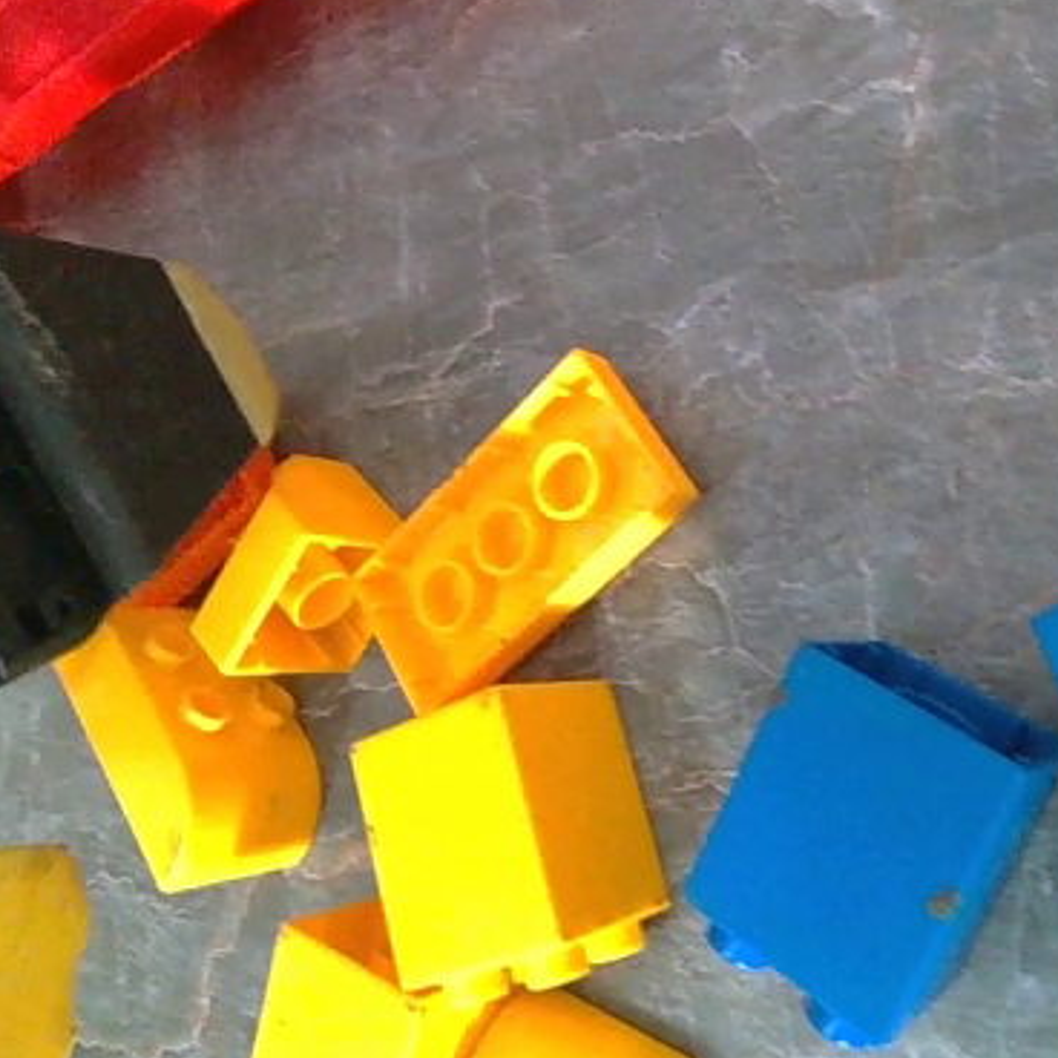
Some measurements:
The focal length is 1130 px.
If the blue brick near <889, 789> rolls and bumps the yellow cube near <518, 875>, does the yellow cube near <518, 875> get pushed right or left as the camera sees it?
left

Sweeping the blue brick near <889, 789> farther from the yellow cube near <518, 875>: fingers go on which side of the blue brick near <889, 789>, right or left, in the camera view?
left

